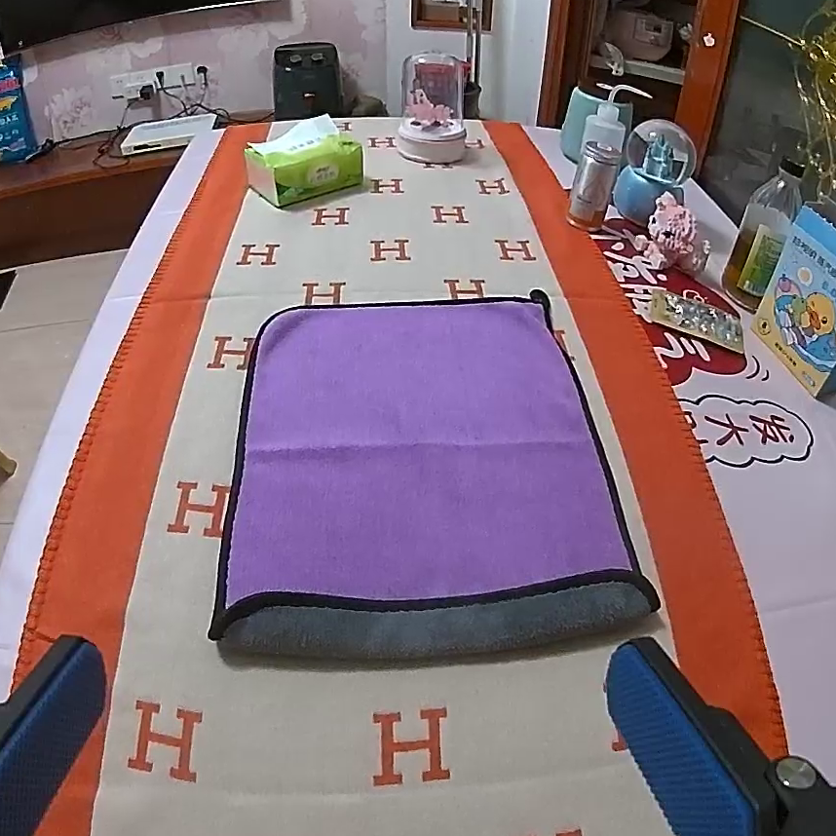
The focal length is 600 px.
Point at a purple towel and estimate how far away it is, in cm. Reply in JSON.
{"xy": [421, 500], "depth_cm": 43.4}
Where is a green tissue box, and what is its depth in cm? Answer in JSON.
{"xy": [285, 174], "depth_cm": 69.0}
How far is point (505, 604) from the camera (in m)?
0.364
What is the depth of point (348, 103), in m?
1.900
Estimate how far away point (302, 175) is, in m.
0.700
